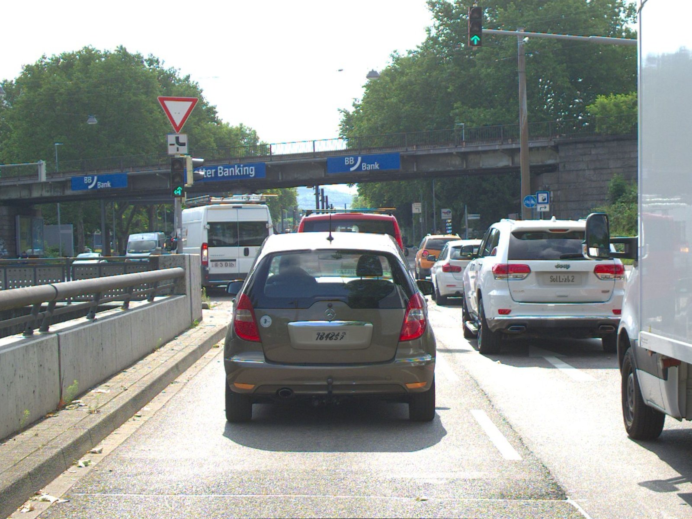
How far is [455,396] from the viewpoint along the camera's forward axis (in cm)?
1445

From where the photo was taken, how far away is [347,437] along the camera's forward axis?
11.4m

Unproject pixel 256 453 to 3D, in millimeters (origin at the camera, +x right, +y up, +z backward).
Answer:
(-650, -1398, -10742)

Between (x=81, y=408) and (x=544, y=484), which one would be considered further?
(x=81, y=408)

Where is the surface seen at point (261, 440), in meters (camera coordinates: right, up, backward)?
(-0.65, -1.39, -11.47)

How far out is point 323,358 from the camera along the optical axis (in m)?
12.2

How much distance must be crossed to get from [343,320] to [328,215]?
12048 millimetres

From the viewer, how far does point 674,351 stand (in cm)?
870

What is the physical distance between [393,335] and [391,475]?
2.63m

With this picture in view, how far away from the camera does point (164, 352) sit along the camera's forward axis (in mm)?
17872

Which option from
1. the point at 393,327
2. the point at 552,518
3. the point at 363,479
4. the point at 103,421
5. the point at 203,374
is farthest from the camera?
the point at 203,374

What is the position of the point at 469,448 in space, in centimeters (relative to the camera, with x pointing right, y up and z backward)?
(100, -152, -1203)

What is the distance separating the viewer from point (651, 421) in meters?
11.3

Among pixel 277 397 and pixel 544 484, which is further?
pixel 277 397

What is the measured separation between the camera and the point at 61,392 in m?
11.8

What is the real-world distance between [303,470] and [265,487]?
1.92 ft

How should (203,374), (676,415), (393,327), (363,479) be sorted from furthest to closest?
(203,374) → (393,327) → (676,415) → (363,479)

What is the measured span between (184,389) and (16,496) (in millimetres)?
6863

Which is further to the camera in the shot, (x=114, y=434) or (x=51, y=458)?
(x=114, y=434)

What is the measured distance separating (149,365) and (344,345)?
438 cm

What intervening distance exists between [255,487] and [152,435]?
2.64m

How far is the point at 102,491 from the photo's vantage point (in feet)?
29.6

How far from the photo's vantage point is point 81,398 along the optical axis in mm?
12606
